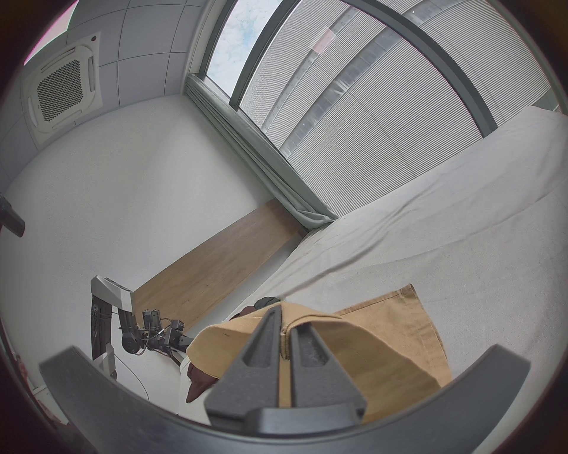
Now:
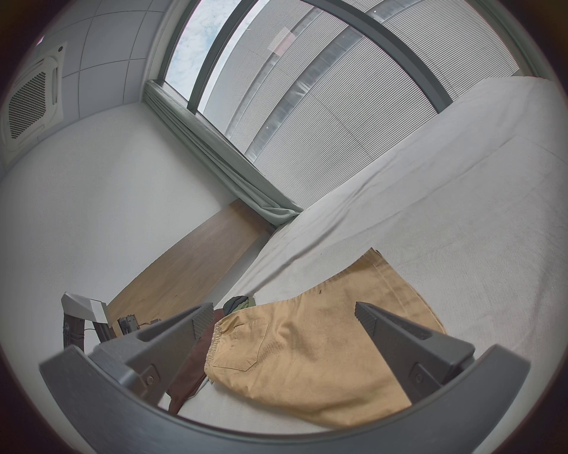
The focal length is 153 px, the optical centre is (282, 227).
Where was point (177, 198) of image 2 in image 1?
[216, 193]
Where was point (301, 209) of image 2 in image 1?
[336, 216]
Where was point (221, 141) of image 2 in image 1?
[262, 140]
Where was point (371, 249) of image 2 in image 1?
[409, 285]
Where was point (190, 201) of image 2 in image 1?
[229, 196]
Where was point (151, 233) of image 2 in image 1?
[190, 224]
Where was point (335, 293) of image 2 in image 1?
[369, 316]
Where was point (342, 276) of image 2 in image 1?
[377, 302]
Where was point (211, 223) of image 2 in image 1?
[247, 220]
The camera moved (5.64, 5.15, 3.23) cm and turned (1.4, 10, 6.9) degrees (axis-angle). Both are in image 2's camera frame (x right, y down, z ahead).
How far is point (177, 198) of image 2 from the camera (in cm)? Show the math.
In image 1: (216, 193)
Lens distortion: too large to triangulate
Depth ≈ 107.3 cm
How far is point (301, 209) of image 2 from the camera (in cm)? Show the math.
In image 1: (336, 216)
Lens distortion: small
Corrected for the turn = (336, 216) rotated by (-1.4, -10, -6.9) degrees = (306, 216)
Parallax in y = 216 - 209 = 7 px, too small to triangulate
Depth ≈ 124.3 cm
